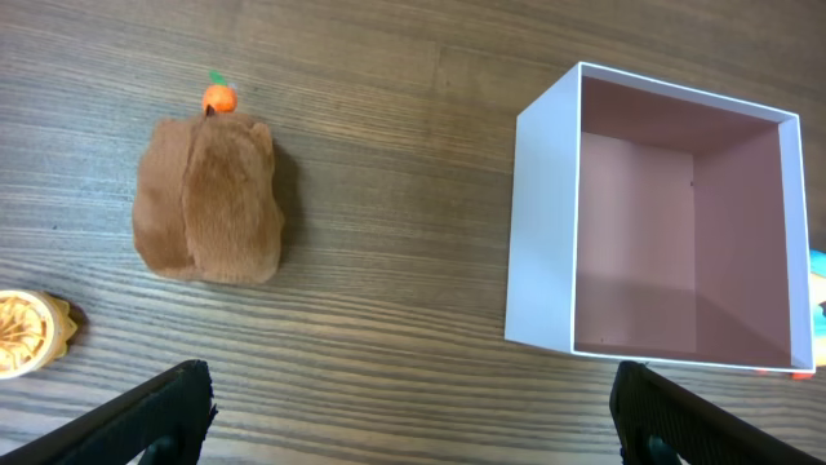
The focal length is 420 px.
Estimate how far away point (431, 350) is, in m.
0.320
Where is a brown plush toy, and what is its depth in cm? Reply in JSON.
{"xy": [208, 217], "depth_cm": 21.9}
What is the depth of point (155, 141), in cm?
23.3
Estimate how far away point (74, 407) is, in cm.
26.4
